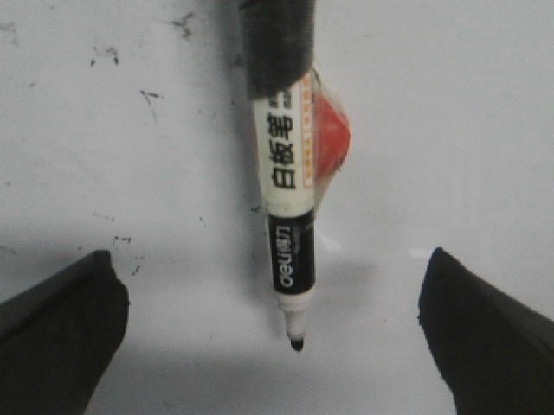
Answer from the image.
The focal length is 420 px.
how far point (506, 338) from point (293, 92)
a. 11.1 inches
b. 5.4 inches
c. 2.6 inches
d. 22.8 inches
c
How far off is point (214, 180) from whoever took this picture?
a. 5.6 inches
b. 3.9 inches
a
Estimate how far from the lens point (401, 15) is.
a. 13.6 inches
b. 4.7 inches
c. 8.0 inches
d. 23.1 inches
b
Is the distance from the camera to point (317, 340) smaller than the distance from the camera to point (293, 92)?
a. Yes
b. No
b
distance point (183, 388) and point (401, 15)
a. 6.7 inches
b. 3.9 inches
a
